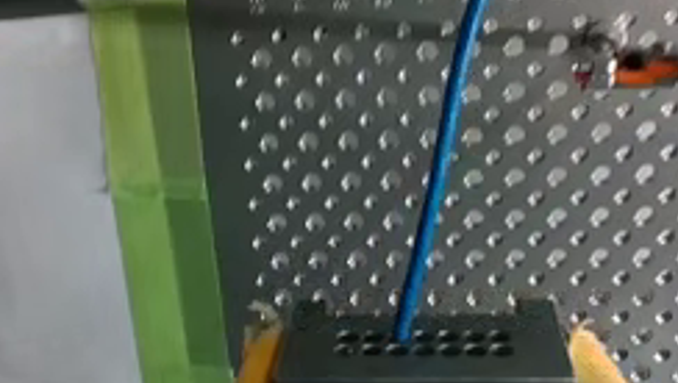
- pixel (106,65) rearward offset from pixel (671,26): 5.9 cm
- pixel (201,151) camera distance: 42.4 cm
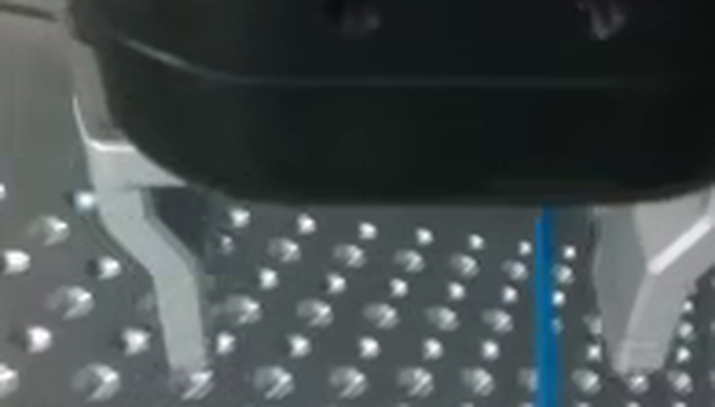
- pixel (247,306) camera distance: 24.4 cm
